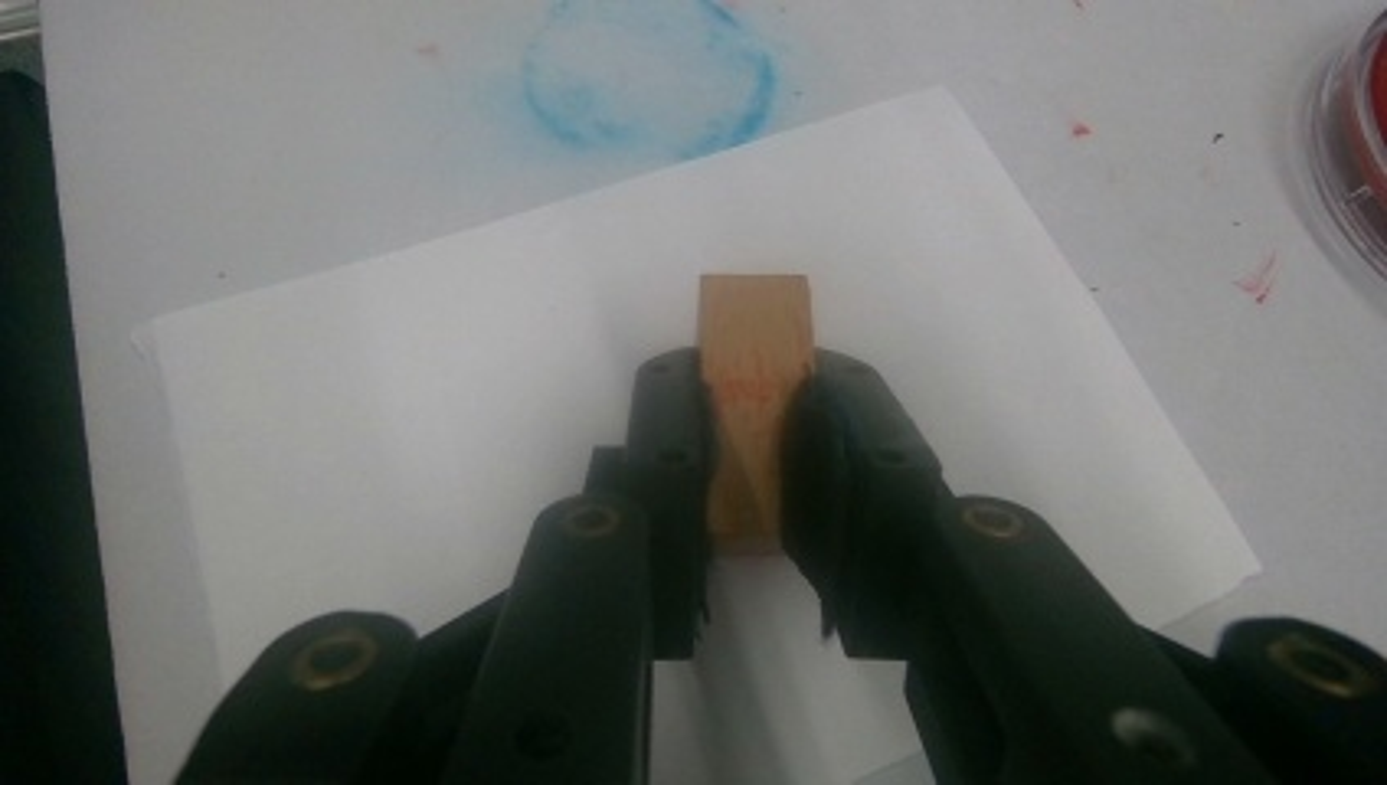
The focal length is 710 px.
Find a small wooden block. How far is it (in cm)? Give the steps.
Location: (754, 351)
Endpoints: (757, 276), (757, 551)
Apparent size = 551 - 276 = 275 px
Real size ≈ 3.7 cm
Depth = focal length · real size / apparent size = 710 · 3.7 / 275 = 9.6 cm
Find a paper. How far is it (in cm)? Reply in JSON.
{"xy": [407, 426], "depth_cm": 11.2}
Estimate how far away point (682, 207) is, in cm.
12.8
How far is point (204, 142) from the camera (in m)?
0.127
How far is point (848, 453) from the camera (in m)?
0.080
